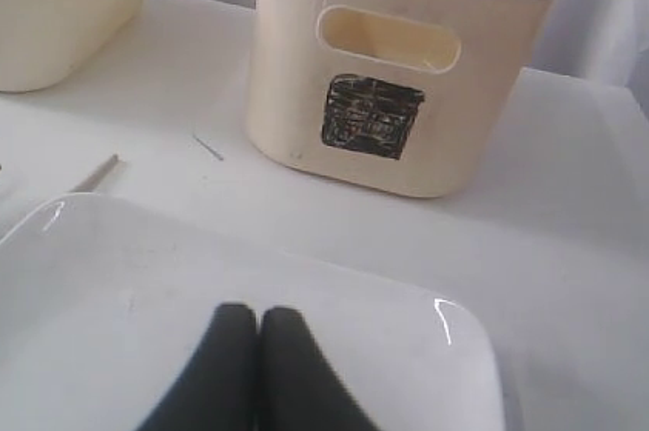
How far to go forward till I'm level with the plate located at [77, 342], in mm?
187 mm
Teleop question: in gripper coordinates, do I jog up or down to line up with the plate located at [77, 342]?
down
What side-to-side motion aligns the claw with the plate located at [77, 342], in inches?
3.1 in to the left
